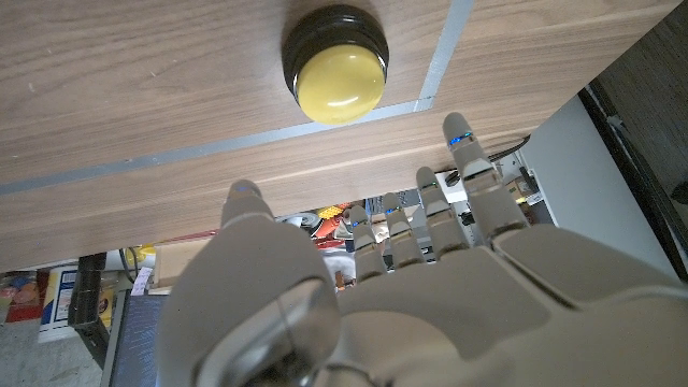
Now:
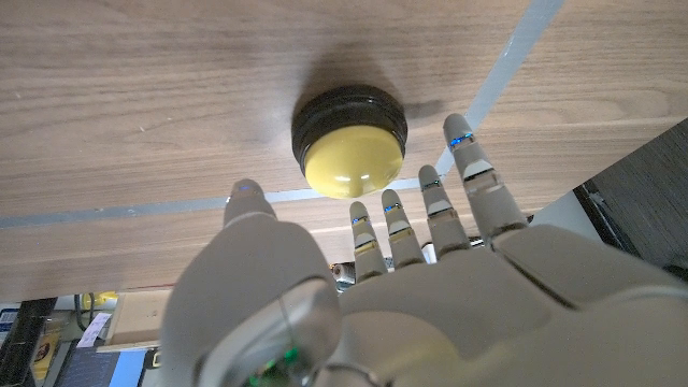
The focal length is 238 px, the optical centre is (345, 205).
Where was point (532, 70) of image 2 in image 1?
out of view
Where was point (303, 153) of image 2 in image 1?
[295, 80]
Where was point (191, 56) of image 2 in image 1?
out of view
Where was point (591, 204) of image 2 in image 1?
[608, 127]
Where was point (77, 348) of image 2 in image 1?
[132, 296]
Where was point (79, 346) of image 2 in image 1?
[132, 294]
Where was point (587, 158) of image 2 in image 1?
[577, 64]
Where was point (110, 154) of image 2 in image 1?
[130, 102]
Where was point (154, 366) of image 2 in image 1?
hidden
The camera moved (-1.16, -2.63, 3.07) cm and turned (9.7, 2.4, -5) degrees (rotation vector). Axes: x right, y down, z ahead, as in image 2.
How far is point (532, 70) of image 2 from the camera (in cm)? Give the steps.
Same point in image 1: out of view, so can't triangulate
Depth by eye ≈ 15.6 cm
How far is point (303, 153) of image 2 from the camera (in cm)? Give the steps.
Same point in image 1: (295, 80)
Lens distortion: small, but non-square pixels can throw off triangulation
Depth by eye ≈ 15.9 cm
